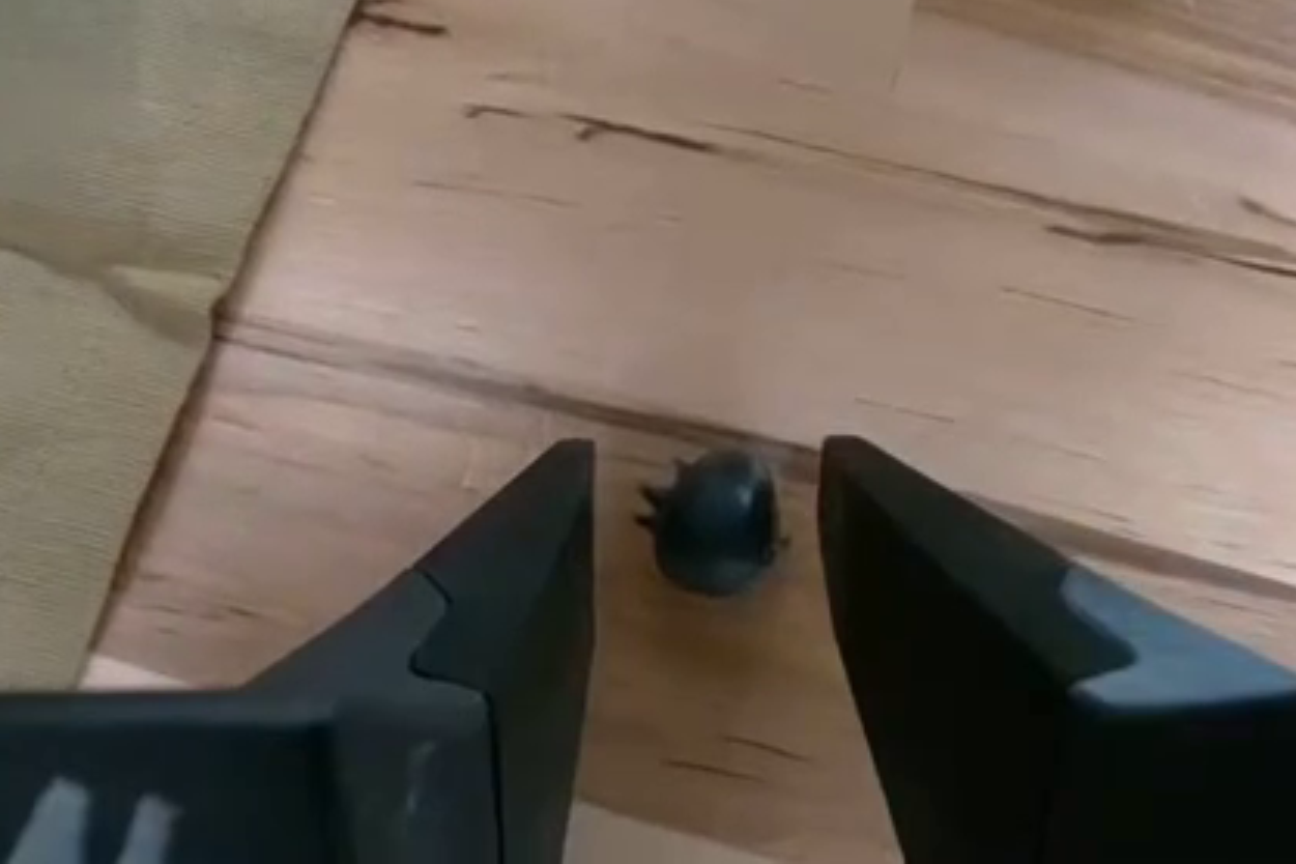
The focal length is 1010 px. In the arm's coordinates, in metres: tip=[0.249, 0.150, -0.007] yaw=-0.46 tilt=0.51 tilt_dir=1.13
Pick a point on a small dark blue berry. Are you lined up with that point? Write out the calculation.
Small dark blue berry: at (713, 520)
Going straight down, the gripper lands at: (722, 477)
Offset right in the image ≈ -0.001 m
Offset up in the image ≈ -0.004 m
Image right, in the arm's axes = (cos(yaw), sin(yaw)) = (cos(-0.46), sin(-0.46)) = (0.896, -0.444)
Image up, in the arm's axes = (-sin(yaw), cos(yaw)) = (0.444, 0.896)
Move = offset right × image right + offset up × image up = -0.001 × (0.896, -0.444) + (-0.004) × (0.444, 0.896) = (-0.003, -0.003) m
Goal = tip + move = (0.249, 0.150) + (-0.003, -0.003) = (0.246, 0.147) m
Distance to move = √((-0.003)² + (-0.003)²) = 0.004 m
Lined up (within 0.02 m)? 0.004 < 0.02, so yes
